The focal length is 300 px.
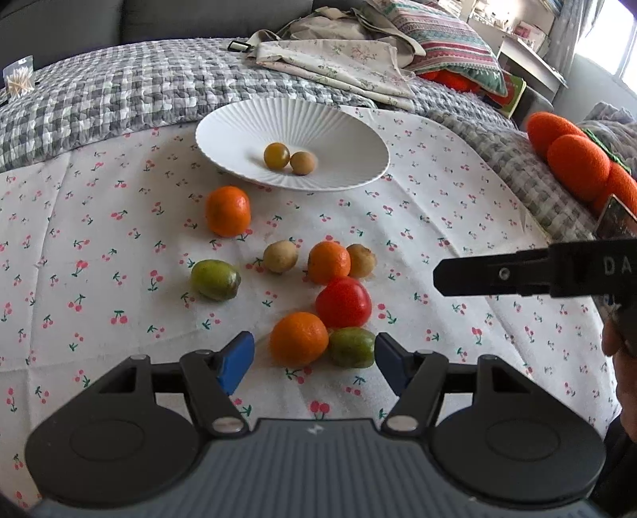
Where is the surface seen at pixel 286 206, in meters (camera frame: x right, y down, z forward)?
(-0.027, -0.059, 0.281)

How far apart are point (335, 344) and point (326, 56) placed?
1.958 ft

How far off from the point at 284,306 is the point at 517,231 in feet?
1.10

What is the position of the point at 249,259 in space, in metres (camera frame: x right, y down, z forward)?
(-0.053, -0.007, 0.236)

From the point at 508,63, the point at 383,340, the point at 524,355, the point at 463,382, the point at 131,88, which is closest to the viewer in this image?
the point at 463,382

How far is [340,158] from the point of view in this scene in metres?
0.33

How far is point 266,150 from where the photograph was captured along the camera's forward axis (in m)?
0.30

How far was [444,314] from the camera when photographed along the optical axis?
23.5 centimetres

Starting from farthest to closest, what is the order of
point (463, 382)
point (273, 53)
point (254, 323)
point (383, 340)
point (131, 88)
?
point (273, 53) > point (131, 88) > point (254, 323) > point (383, 340) > point (463, 382)

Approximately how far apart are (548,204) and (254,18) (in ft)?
2.78

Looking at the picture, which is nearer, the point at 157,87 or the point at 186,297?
the point at 186,297

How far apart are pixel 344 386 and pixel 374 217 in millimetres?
173

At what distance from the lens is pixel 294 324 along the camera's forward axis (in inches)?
6.83

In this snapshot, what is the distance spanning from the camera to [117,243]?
21.8 centimetres

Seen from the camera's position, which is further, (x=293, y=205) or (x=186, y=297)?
(x=293, y=205)

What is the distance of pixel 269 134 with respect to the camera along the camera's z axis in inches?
13.47

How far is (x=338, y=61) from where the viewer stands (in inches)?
20.24

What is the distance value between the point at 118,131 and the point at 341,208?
12.16 inches

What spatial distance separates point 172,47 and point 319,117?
0.48 meters

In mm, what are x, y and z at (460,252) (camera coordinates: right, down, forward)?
(156, -16, 289)

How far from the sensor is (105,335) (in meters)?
0.17

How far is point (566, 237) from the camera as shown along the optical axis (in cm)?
32.5

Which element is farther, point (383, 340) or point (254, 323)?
point (254, 323)
